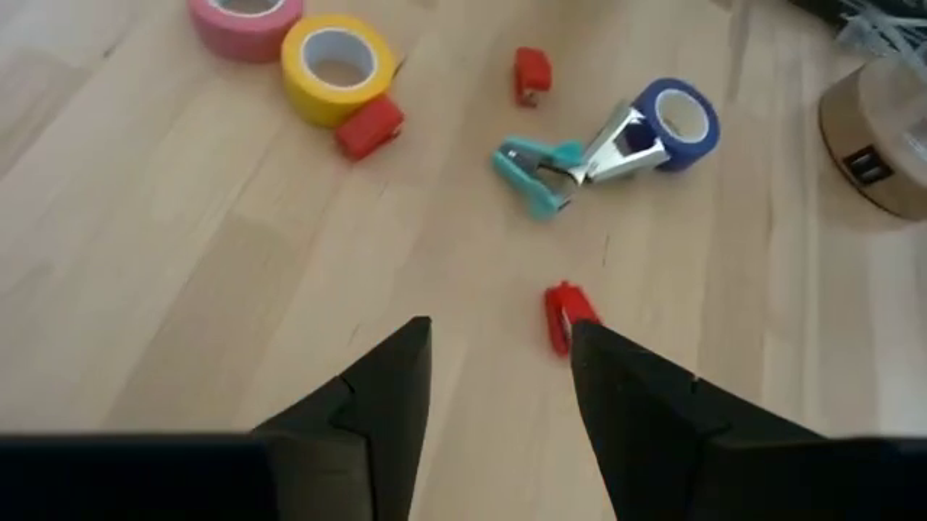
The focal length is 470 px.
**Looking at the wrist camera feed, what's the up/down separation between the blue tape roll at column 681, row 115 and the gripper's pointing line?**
Up: 3.5 cm.

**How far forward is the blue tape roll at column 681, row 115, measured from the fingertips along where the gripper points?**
24.1 cm.

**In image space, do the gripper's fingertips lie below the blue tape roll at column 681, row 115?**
Yes.

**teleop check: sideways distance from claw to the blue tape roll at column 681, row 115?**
Right: 14.0 cm.

